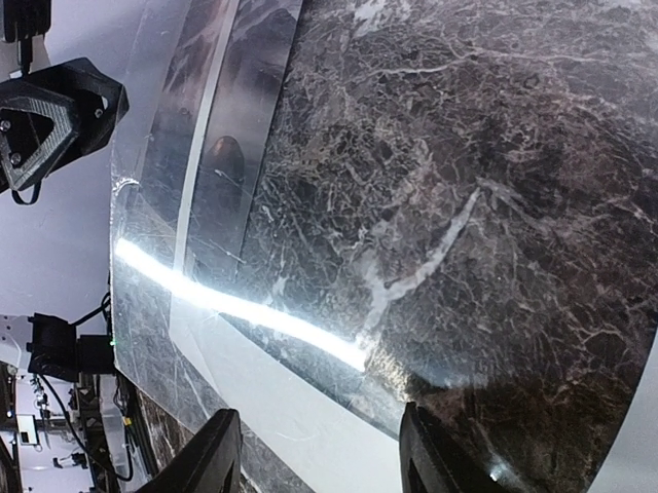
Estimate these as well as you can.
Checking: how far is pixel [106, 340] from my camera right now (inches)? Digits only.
18.0
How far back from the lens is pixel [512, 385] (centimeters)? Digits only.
7.7
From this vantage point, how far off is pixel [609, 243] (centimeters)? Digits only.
6.2
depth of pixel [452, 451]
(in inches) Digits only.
2.6
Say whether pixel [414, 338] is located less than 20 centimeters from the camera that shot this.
yes
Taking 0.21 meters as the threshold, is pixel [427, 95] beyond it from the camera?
no
